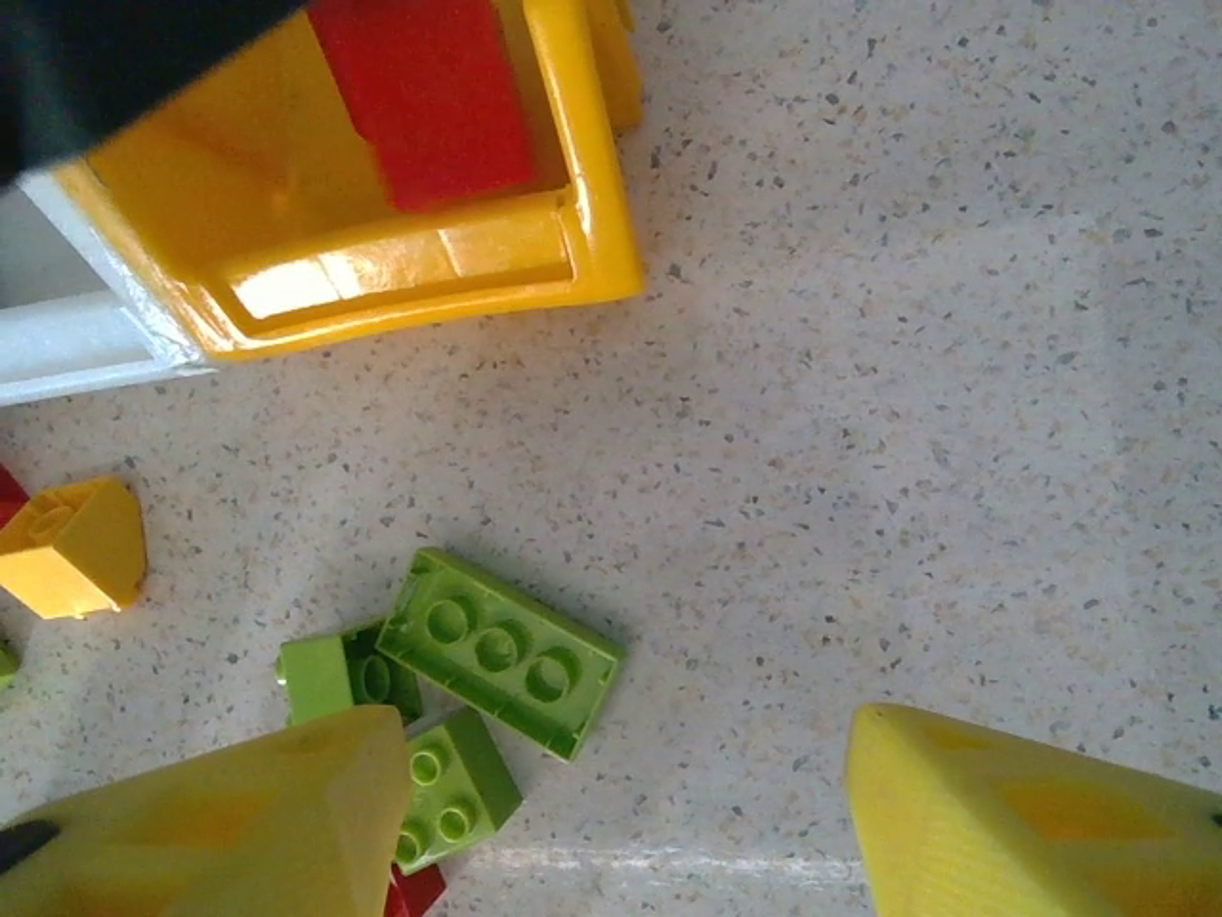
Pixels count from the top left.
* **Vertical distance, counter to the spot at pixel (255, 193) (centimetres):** 2.3
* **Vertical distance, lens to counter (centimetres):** 19.9
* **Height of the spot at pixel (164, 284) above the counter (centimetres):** 5.2
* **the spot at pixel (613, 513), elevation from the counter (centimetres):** 0.0
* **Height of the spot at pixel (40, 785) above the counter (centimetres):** 0.0
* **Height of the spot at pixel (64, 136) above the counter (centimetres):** 15.3
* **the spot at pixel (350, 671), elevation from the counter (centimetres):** 2.7
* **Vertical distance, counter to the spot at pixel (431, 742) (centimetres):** 1.9
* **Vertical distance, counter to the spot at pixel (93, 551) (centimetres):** 1.9
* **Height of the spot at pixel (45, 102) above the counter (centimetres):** 15.5
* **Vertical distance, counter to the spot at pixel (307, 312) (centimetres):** 3.7
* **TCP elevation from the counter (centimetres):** 10.9
